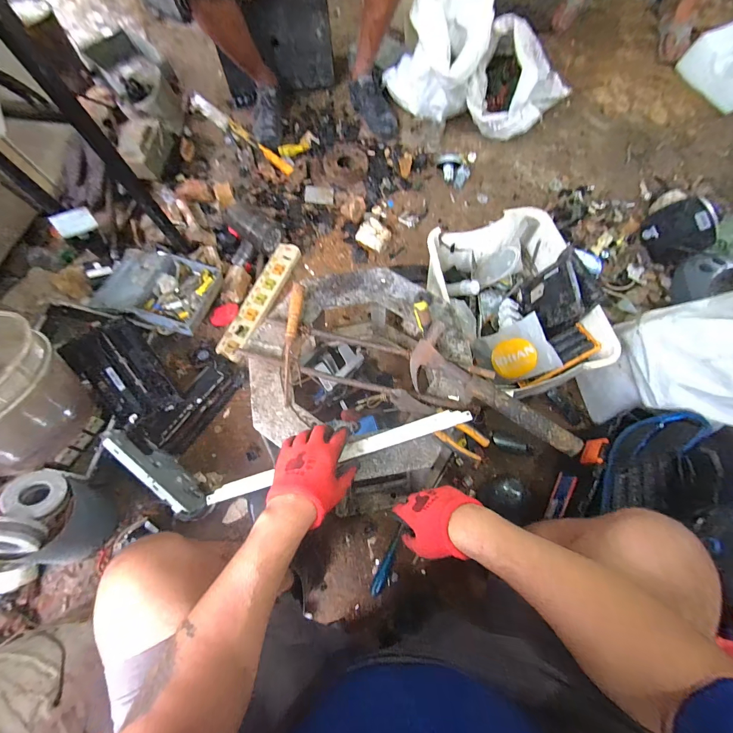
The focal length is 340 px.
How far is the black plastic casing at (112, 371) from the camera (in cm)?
86.9
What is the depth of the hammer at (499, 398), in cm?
56.2
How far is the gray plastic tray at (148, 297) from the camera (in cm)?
98.4
